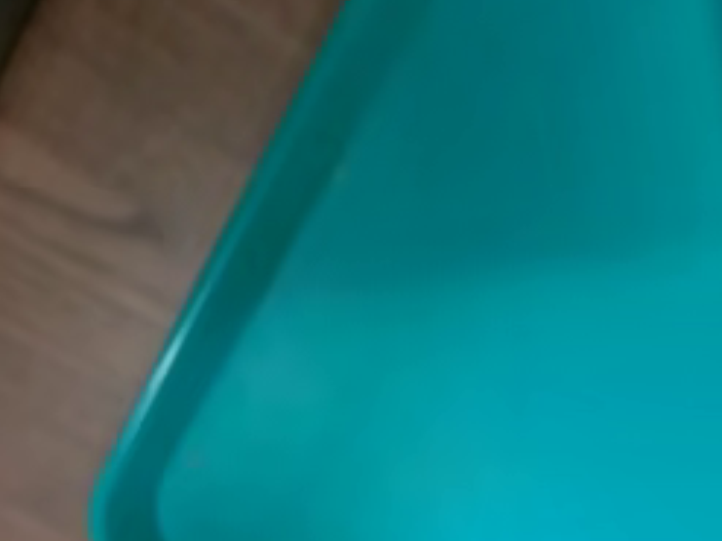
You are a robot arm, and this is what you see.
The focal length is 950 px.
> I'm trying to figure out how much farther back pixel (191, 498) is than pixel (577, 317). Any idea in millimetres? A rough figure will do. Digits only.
52
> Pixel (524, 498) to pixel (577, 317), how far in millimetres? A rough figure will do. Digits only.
63
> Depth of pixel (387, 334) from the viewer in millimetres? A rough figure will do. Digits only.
272
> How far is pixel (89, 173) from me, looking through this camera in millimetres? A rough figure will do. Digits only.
276
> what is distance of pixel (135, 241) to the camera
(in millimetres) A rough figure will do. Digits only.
281
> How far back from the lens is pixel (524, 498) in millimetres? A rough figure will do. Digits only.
282
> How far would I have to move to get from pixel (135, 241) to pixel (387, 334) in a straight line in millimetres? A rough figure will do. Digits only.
74
